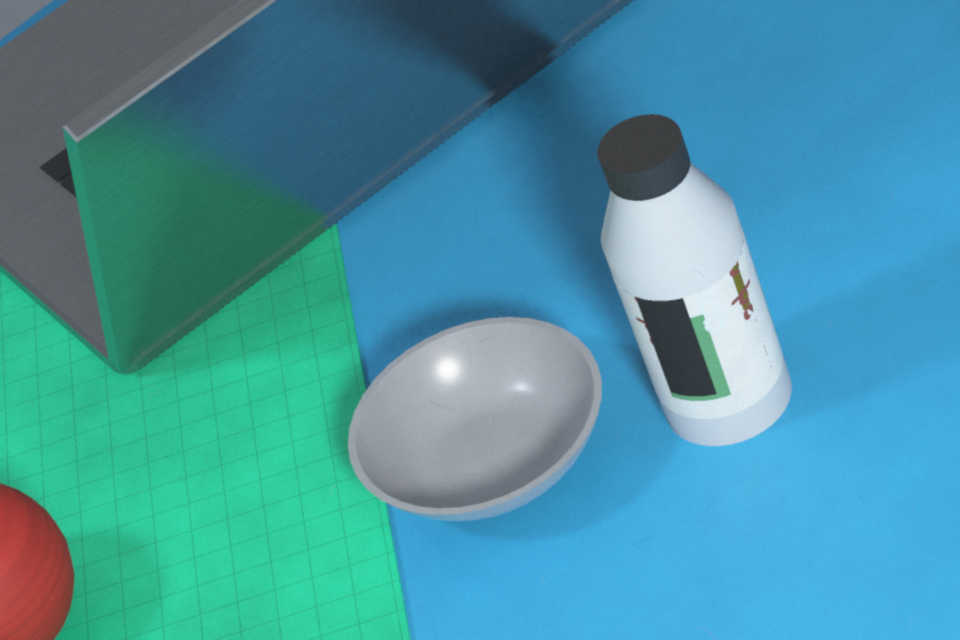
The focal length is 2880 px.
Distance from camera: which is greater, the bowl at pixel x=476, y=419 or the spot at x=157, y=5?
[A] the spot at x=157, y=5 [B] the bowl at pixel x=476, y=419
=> A
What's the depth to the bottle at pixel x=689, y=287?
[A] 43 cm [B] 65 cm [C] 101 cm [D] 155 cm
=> C
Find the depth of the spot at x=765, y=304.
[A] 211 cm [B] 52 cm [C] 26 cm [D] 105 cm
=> D
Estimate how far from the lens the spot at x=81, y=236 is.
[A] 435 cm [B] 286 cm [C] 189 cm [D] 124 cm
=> D
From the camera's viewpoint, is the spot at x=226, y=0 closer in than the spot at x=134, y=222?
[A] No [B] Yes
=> A
